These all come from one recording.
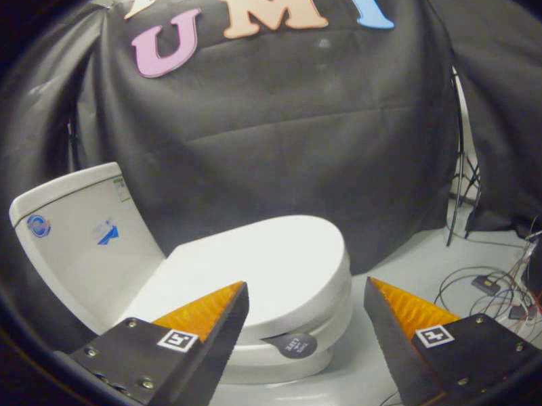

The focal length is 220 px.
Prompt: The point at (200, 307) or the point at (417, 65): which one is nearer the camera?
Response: point at (200, 307)

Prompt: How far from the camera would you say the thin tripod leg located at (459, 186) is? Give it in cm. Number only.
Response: 76.6

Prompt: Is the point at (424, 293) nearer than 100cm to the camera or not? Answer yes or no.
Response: Yes.

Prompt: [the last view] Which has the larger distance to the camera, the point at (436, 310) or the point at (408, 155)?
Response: point at (408, 155)

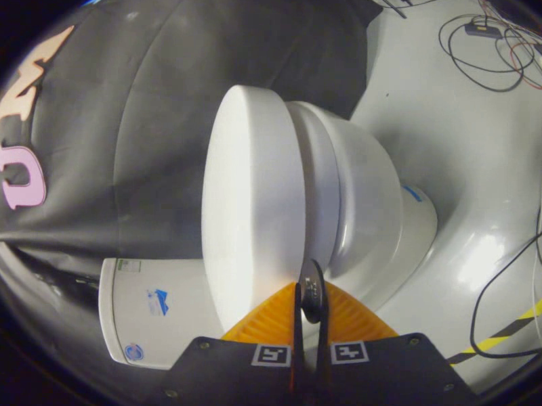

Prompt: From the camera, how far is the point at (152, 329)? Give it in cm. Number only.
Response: 33.0

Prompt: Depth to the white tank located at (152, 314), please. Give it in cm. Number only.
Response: 36.2

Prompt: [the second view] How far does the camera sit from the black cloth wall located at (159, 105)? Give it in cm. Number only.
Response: 49.3

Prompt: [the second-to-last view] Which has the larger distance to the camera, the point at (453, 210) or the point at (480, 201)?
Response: point at (453, 210)

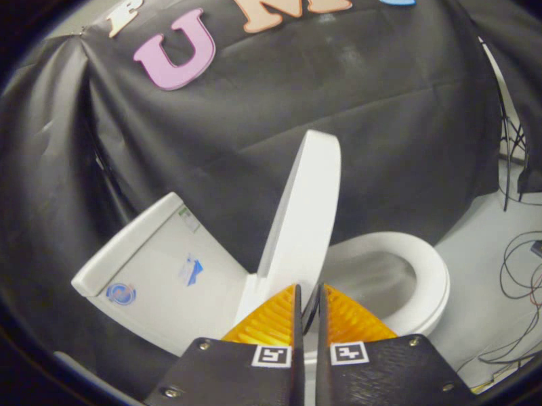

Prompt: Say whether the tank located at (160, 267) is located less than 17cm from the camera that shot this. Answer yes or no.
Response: No.

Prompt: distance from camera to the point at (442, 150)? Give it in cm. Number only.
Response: 56.8

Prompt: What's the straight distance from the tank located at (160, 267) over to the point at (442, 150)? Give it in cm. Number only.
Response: 87.5

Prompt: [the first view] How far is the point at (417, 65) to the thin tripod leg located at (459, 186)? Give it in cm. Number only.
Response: 66.2

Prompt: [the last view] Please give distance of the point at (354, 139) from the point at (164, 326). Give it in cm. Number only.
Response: 71.4

